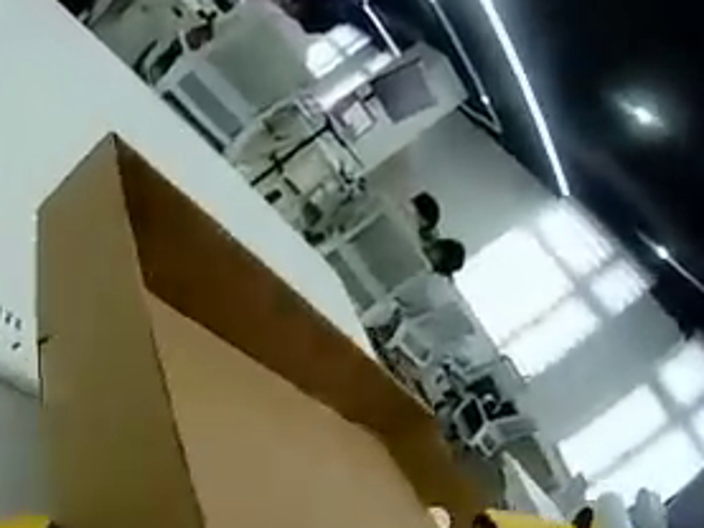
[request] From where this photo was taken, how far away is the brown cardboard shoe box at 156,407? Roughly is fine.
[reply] 0.1 m
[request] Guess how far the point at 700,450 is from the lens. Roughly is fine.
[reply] 3.7 m
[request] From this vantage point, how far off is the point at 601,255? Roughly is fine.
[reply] 5.1 m
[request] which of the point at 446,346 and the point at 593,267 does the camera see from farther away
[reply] the point at 593,267
